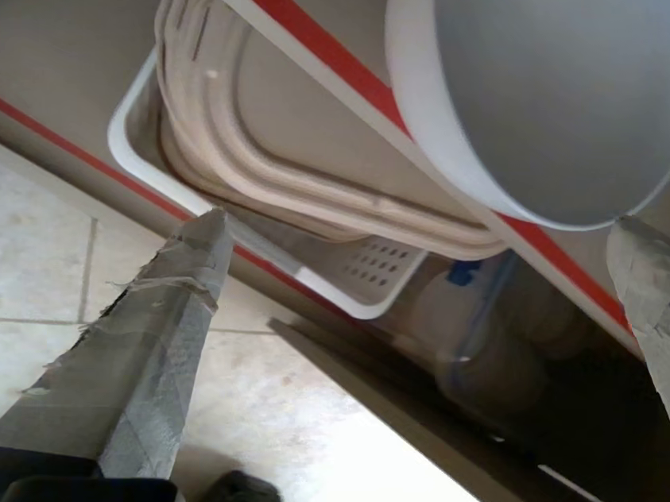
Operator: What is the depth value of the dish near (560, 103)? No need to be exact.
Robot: about 0.18 m
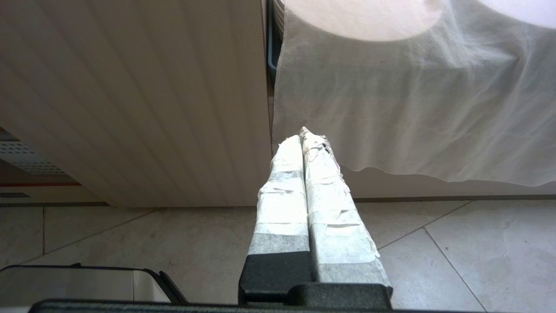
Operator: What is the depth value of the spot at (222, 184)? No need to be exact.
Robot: about 0.59 m
